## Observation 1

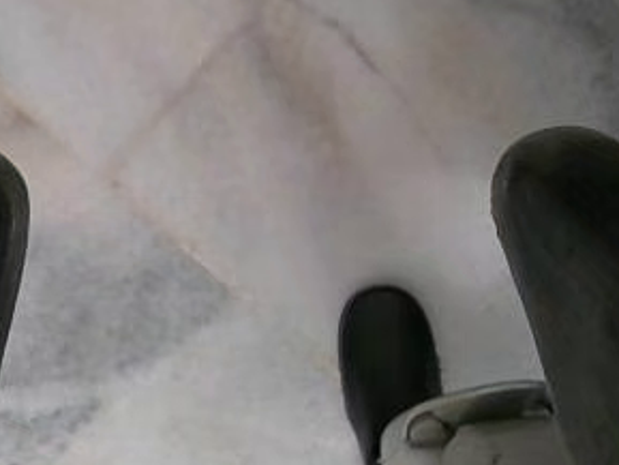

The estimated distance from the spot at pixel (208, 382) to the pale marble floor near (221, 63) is 23.9 centimetres.
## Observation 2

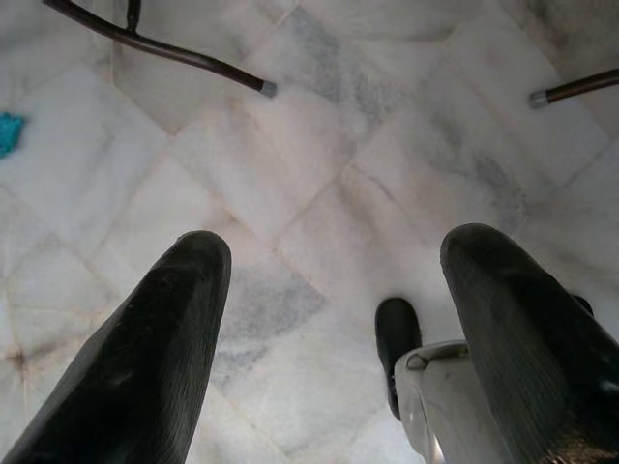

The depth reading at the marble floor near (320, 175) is 67.0 centimetres.
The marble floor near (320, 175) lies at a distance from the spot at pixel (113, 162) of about 38.5 centimetres.
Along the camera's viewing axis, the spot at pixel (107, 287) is 70.1 centimetres out.
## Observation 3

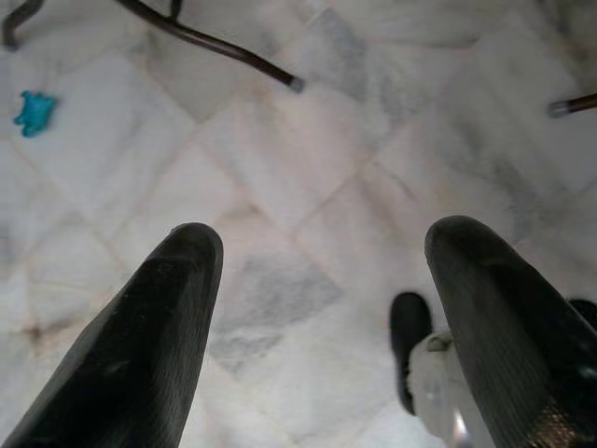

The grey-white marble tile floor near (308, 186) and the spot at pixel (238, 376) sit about 34.9 centimetres from each other.
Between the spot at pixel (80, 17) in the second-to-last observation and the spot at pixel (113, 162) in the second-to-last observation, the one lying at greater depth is the spot at pixel (113, 162) in the second-to-last observation.
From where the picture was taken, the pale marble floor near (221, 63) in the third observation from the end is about 65.2 centimetres away.
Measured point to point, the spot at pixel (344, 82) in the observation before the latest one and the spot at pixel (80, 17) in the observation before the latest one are 40.0 centimetres apart.
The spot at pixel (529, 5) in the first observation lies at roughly 65.6 centimetres from the camera.
